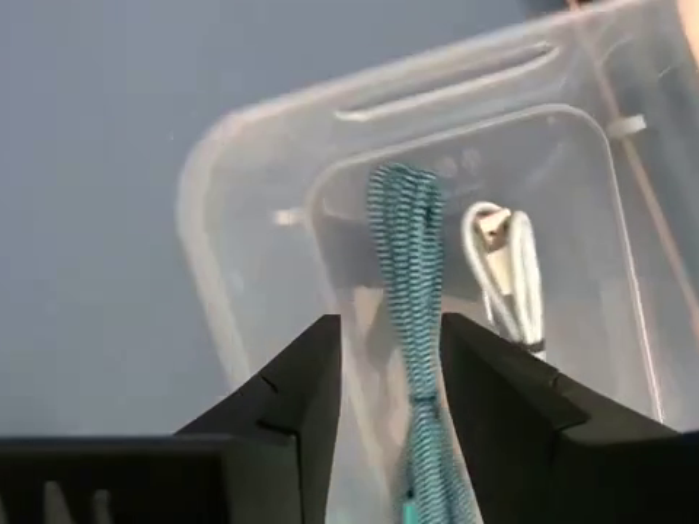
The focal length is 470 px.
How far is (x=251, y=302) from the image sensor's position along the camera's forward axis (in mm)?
221

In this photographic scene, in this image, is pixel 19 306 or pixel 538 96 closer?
pixel 538 96

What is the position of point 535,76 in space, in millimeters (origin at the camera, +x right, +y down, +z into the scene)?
(75, -75, 189)

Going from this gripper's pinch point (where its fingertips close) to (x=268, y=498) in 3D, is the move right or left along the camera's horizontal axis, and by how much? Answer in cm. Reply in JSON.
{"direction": "left", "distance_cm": 2.0}

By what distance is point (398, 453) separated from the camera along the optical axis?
0.724 ft

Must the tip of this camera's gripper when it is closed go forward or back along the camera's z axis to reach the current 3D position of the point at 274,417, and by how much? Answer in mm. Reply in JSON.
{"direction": "back", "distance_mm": 46}

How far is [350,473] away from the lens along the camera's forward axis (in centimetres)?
23.0

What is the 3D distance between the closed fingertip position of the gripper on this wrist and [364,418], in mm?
125

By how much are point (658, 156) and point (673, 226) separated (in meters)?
0.03

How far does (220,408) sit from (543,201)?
0.551ft

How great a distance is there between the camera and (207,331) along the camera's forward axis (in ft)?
0.74

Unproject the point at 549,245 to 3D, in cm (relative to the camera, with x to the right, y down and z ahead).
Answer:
(8.3, -0.7, 19.7)

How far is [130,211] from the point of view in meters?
0.22

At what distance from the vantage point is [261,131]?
0.675 ft

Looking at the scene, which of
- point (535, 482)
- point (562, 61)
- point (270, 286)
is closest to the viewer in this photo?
point (535, 482)

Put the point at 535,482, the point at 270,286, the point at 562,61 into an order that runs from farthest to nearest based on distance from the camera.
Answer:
the point at 270,286, the point at 562,61, the point at 535,482

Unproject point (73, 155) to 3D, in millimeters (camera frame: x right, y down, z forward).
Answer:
(-125, -48, 216)

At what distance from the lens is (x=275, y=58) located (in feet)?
0.65

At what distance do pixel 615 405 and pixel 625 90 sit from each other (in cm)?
16.2

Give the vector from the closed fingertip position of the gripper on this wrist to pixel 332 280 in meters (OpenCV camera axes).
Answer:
(-0.020, -0.010, 0.103)

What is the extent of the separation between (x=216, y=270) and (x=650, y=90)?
195mm

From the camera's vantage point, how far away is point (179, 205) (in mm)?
216

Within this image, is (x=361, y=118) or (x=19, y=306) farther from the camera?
(x=19, y=306)

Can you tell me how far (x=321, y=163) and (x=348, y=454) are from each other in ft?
0.45

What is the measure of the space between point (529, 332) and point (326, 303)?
0.297 ft

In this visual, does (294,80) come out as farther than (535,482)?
Yes

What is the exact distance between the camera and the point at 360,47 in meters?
0.20
